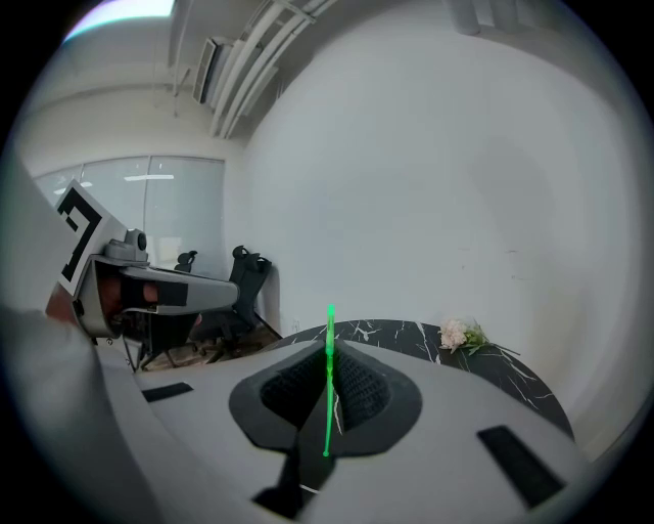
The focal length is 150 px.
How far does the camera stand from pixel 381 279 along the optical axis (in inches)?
28.03

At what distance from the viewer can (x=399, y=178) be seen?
1.919ft

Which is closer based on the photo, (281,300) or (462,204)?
(462,204)

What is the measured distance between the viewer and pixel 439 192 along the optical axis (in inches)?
19.07

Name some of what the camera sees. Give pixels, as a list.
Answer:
- star stick (328, 400)

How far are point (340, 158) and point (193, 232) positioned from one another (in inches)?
89.56

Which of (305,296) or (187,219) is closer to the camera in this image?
(305,296)

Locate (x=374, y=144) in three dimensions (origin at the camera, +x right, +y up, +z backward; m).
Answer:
(0.215, 0.578, -0.628)

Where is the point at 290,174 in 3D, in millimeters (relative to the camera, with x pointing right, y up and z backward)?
(-313, 723, -1126)

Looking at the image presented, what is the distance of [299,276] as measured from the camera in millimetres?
1187

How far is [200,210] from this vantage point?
6.014ft

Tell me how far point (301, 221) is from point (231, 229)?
1.731 m

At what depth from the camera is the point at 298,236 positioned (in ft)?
3.716

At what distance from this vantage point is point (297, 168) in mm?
1053

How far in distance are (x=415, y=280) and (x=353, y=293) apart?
34.5 cm

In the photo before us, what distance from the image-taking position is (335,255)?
900 millimetres

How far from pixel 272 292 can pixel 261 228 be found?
2.344 ft

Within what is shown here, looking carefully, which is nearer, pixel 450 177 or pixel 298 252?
pixel 450 177
